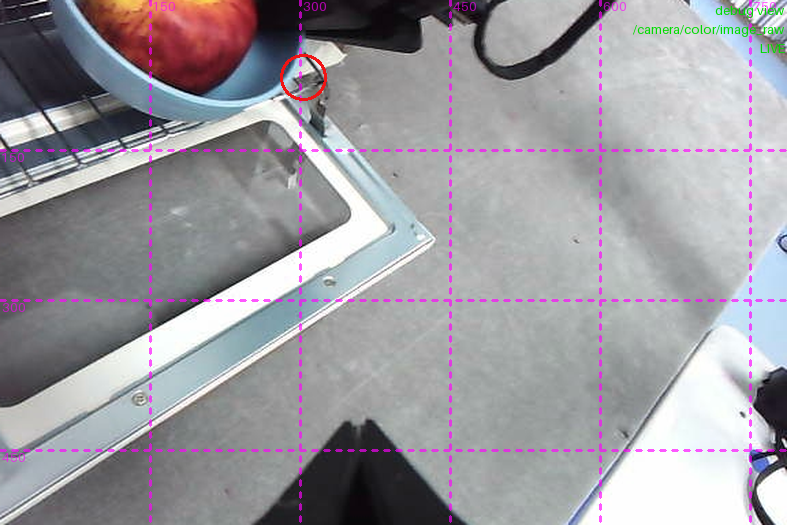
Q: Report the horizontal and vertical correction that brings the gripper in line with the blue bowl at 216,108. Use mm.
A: 66 millimetres left, 48 millimetres up
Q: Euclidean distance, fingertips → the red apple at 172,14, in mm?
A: 222 millimetres
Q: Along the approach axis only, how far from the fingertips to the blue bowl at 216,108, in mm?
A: 188 millimetres
